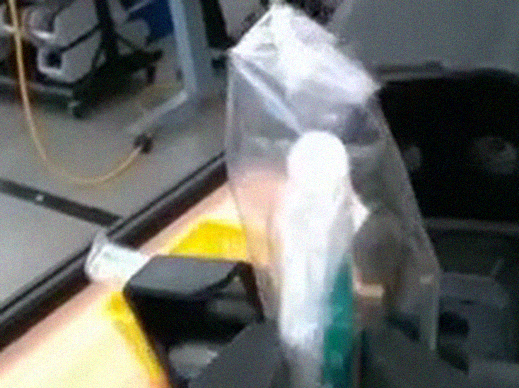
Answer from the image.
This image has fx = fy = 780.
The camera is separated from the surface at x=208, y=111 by three hundred ten centimetres.
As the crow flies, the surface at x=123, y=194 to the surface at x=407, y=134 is two hundred fifty centimetres.
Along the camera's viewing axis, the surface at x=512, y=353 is fifteen centimetres out.
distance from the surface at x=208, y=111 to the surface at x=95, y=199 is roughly seventy centimetres
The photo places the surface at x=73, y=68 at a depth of three hundred twenty centimetres.
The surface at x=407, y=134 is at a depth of fifteen centimetres.
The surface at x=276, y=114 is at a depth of eleven centimetres.
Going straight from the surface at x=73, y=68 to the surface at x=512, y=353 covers three hundred twenty-one centimetres.
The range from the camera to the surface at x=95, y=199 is two hundred fifty-nine centimetres.
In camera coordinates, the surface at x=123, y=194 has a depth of two hundred sixty centimetres.
